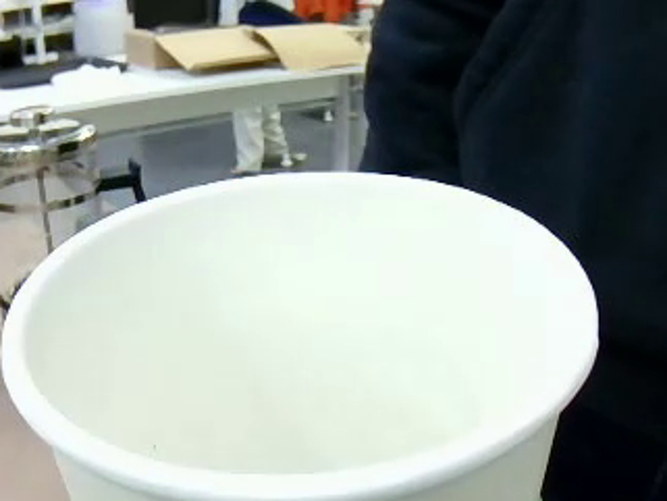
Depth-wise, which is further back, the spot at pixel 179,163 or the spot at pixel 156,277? The spot at pixel 179,163
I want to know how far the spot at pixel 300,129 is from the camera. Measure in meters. 4.922 m
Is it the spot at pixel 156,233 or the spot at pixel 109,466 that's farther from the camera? The spot at pixel 156,233
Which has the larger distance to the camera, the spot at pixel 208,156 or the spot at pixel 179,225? The spot at pixel 208,156
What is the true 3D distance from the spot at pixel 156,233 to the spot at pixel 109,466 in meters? 0.060 m
